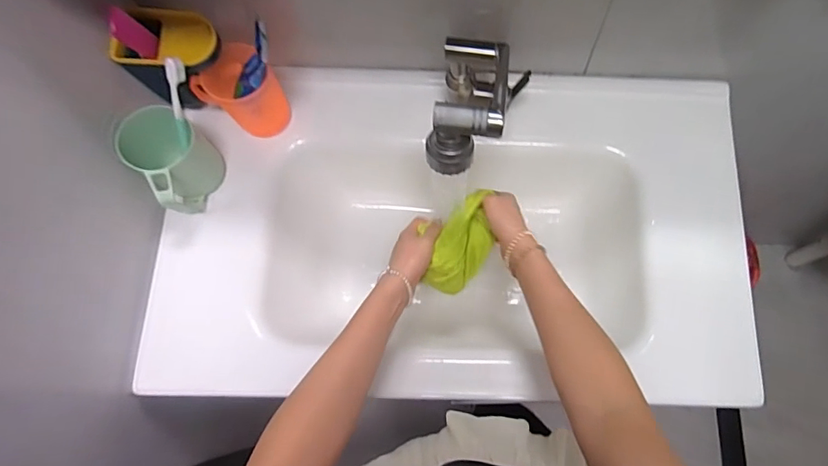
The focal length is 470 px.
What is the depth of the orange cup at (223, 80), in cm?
62.8
